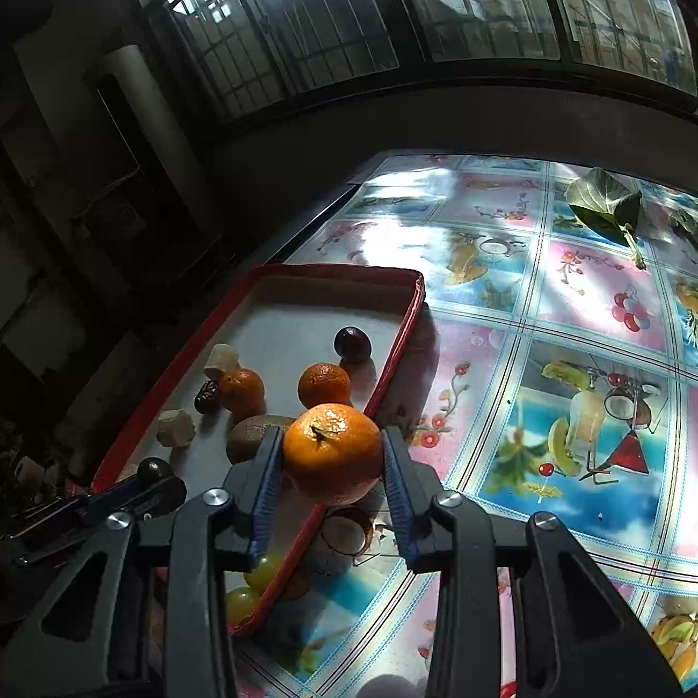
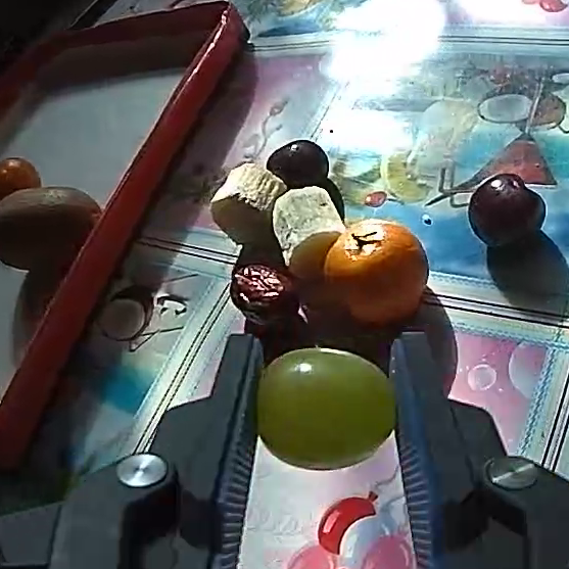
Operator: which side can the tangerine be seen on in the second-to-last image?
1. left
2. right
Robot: 1
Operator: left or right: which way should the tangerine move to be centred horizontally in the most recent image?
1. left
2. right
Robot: 1
